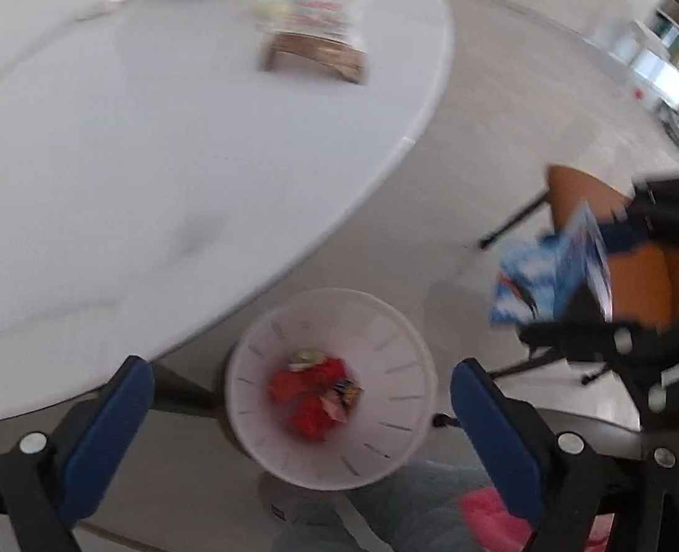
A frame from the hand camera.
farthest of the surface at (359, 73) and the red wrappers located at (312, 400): the red wrappers located at (312, 400)
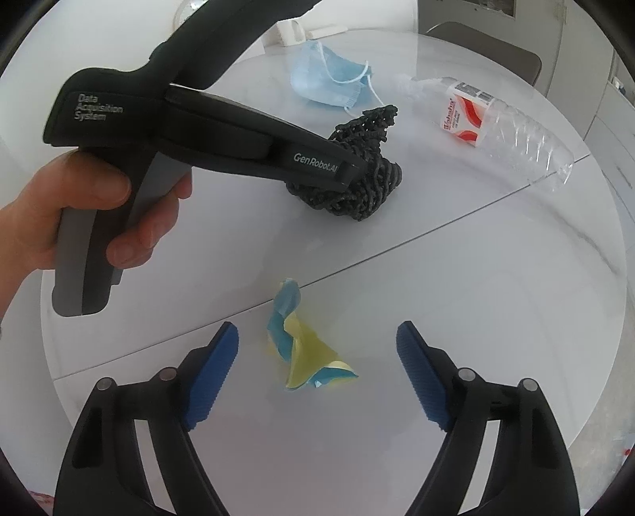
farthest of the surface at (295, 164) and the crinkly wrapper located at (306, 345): the crinkly wrapper located at (306, 345)
